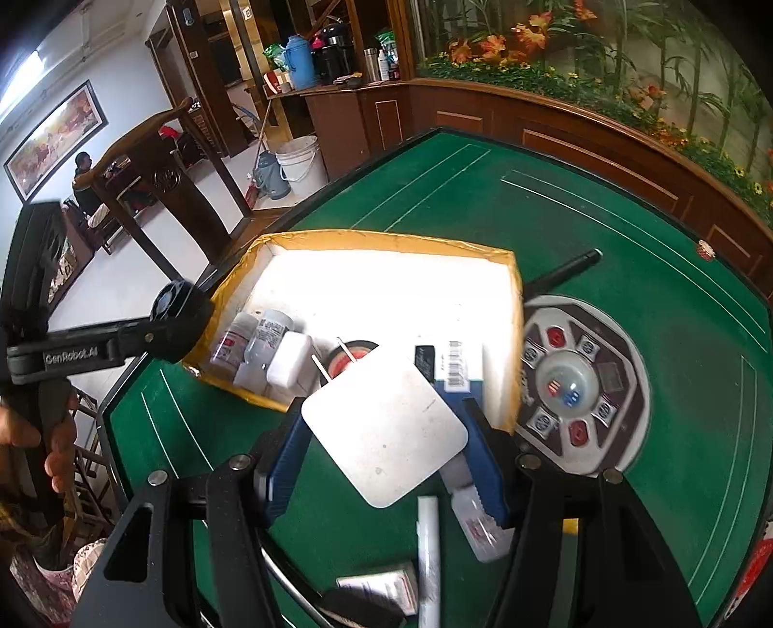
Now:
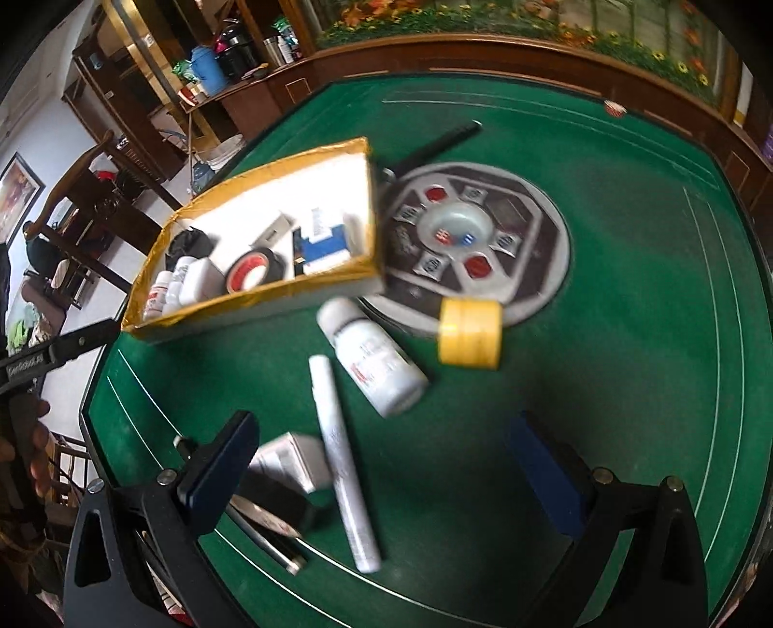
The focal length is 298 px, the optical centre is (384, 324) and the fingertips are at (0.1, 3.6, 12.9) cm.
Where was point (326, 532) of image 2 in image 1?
out of view
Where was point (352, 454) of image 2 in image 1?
[440, 582]
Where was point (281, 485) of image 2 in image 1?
[381, 608]
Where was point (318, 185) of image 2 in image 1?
[450, 284]
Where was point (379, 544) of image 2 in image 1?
out of view
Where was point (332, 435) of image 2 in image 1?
[430, 566]
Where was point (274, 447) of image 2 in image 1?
[381, 577]
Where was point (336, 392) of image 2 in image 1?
[438, 531]
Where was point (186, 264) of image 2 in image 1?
[277, 323]
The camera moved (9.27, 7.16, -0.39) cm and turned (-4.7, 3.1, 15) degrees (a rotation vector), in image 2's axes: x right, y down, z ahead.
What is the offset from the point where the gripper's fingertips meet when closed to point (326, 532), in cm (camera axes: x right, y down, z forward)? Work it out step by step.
Match in image 1: out of view, so can't triangulate
Depth by eye ≈ 15.4 cm
Right of the camera ≈ -3.7 cm
Down from the camera ≈ 13.3 cm
Offset = (right, down, depth) - fingertips = (-3.7, 13.3, 15.4) - (0.1, 3.6, 12.9) = (-3.8, 9.7, 2.5) cm
Between the fingers? no
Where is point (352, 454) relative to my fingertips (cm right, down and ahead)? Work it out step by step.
Match in image 1: (440, 582)
Lens distortion: too large to triangulate
Depth by eye ≈ 17.3 cm
Right of the camera ≈ -2.0 cm
Down from the camera ≈ 8.1 cm
Offset = (right, down, depth) - fingertips = (-2.0, 8.1, 17.3) - (0.1, 3.6, 12.9) = (-2.1, 4.5, 4.4) cm
Between the fingers? no
